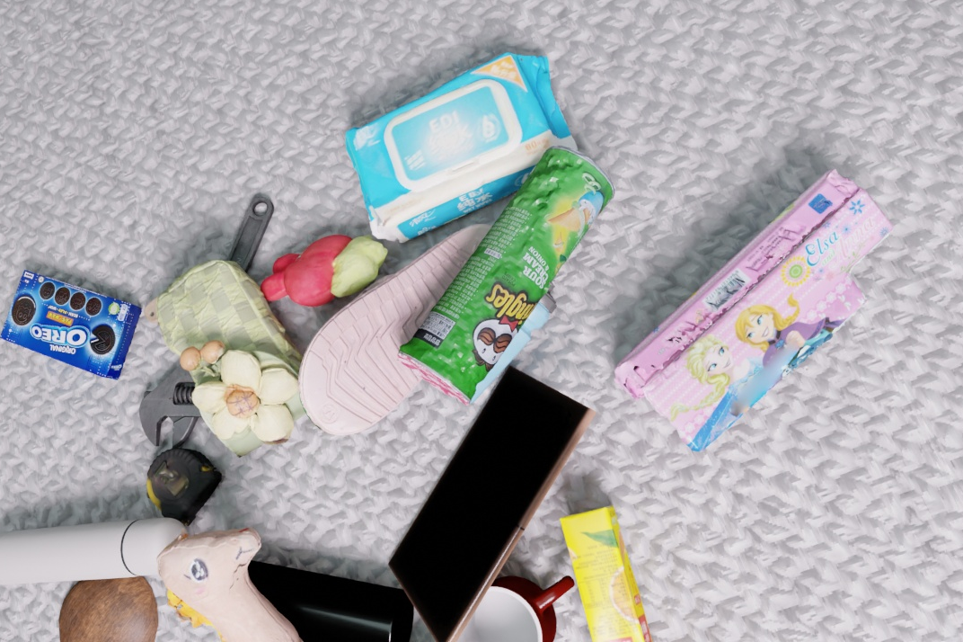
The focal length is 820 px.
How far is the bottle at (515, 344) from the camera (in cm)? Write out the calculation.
Edge pixels: (551, 297), (474, 402)
Physical span across the line of sight ~ 11.6 cm
Apparent span = sqrt((551 - 474)**2 + (402 - 297)**2) = 130 px
Distance = focal length * physical span / apparent span = 820 * 11.6 / 130 = 73.2 cm
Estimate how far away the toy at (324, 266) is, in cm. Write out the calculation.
Edge pixels: (262, 292), (386, 249)
Physical span across the line of sight ~ 12.5 cm
Apparent span = sqrt((386 - 262)**2 + (292 - 249)**2) = 131 px
Distance = focal length * physical span / apparent span = 820 * 12.5 / 131 = 78.2 cm
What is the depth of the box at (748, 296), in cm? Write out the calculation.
Edge pixels: (657, 413), (880, 209)
Physical span across the line of sight ~ 23.8 cm
Apparent span = sqrt((880 - 657)**2 + (413 - 209)**2) = 302 px
Distance = focal length * physical span / apparent span = 820 * 23.8 / 302 = 64.6 cm
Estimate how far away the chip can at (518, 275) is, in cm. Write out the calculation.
Edge pixels: (596, 165), (435, 386)
Physical span across the line of sight ~ 22.7 cm
Apparent span = sqrt((596 - 435)**2 + (386 - 165)**2) = 273 px
Distance = focal length * physical span / apparent span = 820 * 22.7 / 273 = 68.2 cm
